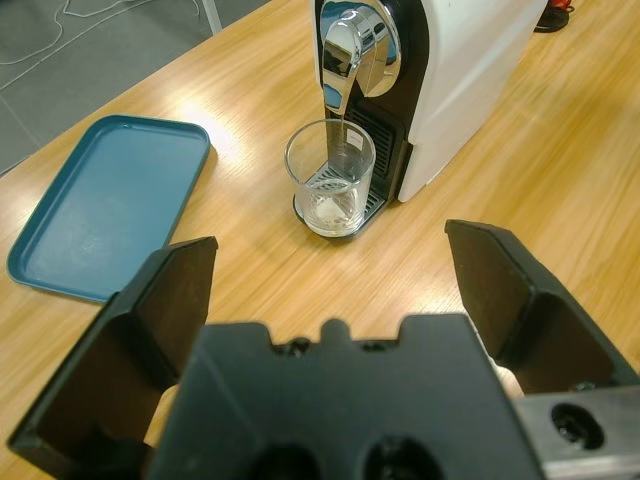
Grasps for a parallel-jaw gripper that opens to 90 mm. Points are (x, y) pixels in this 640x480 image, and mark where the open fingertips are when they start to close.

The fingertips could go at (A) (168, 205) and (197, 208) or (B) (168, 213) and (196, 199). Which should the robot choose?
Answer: A

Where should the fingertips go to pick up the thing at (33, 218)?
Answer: [[168, 209], [192, 213]]

